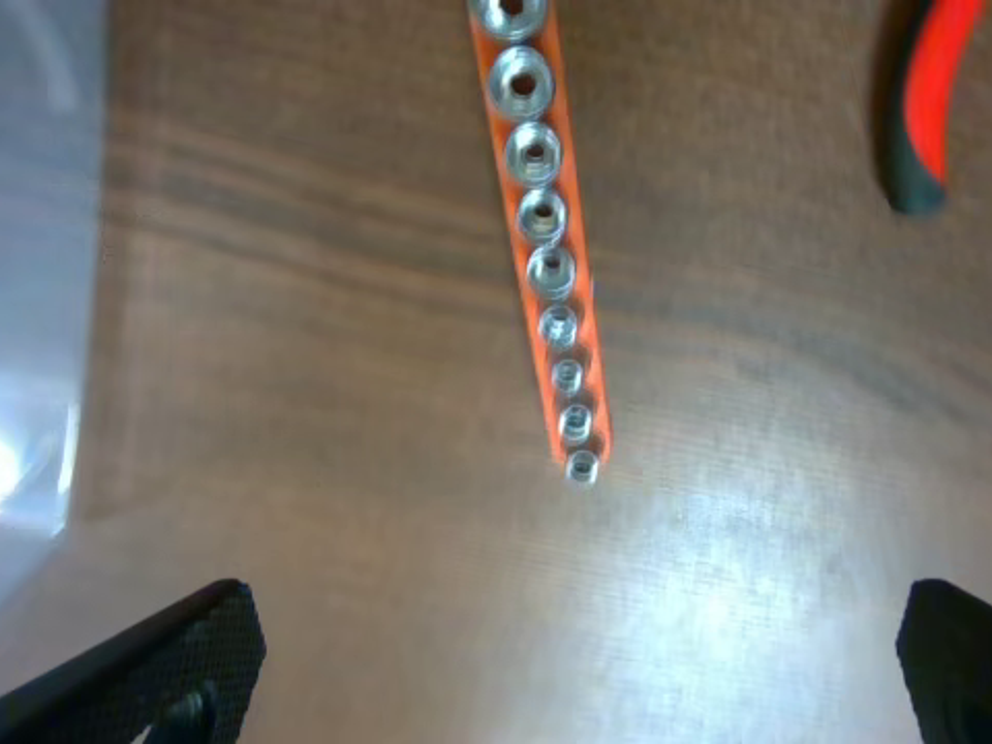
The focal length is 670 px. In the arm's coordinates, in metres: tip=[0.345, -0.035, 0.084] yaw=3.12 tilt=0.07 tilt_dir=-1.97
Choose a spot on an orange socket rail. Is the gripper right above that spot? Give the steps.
Orange socket rail: pixel (542, 259)
Where the gripper would land: (563, 399)
Gap right in the image ≈ -0.005 m
Gap up in the image ≈ 0.035 m
Image right, in the arm's axes = (cos(yaw), sin(yaw)) = (cos(3.12), sin(3.12)) = (-1.000, 0.022)
Image up, in the arm's axes = (-sin(yaw), cos(yaw)) = (-0.022, -1.000)
Move = gap right × image right + gap up × image up = -0.005 × (-1.000, 0.022) + 0.035 × (-0.022, -1.000) = (0.004, -0.035) m
Goal = tip + move = (0.345, -0.035) + (0.004, -0.035) = (0.349, -0.070) m
Distance to move = √(0.004² + (-0.035)²) = 0.035 m
Lined up (within 0.02 m)? 0.035 ≥ 0.02, so no
